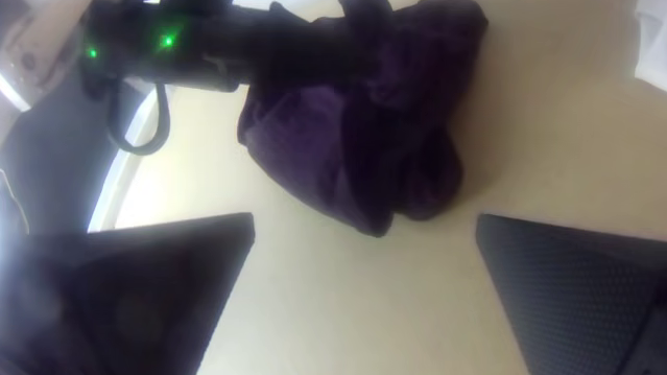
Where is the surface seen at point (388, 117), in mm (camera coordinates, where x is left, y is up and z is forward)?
(-42, 53, 265)

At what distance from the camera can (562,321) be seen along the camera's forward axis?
2.48 inches

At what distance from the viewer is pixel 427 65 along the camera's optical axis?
25.8 centimetres

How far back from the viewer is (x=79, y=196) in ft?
3.510

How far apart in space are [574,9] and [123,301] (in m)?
0.372

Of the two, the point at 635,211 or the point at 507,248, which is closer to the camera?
the point at 507,248

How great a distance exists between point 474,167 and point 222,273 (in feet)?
0.737

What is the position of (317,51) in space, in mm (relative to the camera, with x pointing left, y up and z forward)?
(12, 91, 230)

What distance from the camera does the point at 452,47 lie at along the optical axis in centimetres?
27.7

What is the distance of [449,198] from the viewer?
26.1 centimetres

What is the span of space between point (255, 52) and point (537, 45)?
9.47 inches

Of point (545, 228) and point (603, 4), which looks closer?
point (545, 228)

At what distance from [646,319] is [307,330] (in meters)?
0.296

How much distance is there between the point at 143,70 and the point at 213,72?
0.160 feet

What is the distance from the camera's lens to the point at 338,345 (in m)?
0.279

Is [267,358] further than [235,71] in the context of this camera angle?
Yes

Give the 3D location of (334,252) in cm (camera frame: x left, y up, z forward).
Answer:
(0.0, -5.9, 32.1)

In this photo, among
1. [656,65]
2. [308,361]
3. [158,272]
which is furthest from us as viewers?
[308,361]

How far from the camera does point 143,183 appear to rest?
0.725m

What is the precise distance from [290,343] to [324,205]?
13.9 centimetres

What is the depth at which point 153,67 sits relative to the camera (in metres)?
0.202

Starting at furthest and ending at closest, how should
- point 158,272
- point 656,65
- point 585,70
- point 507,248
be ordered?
point 585,70 → point 656,65 → point 507,248 → point 158,272

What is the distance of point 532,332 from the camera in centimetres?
7.5
